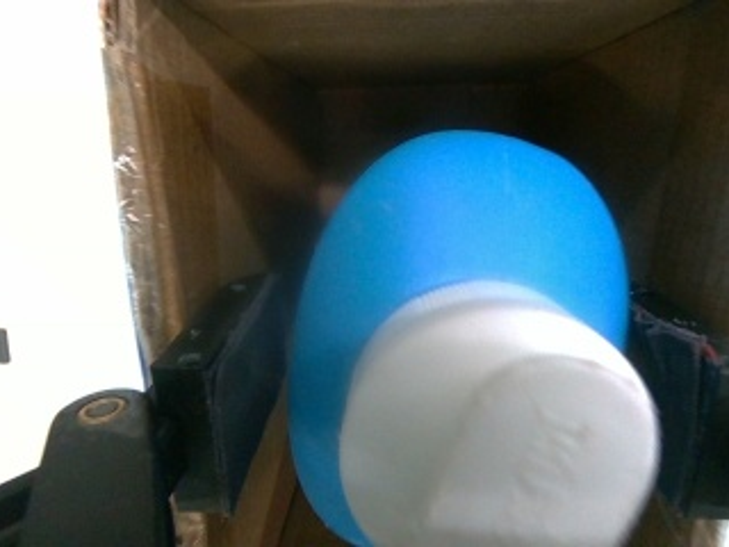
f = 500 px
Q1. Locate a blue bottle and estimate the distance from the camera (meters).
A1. <470, 249>, 0.066 metres

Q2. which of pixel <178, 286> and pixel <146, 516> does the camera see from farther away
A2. Pixel <178, 286>.

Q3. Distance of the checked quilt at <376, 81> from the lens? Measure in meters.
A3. No checked quilt in view, so I can't say.

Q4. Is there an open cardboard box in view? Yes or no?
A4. Yes.

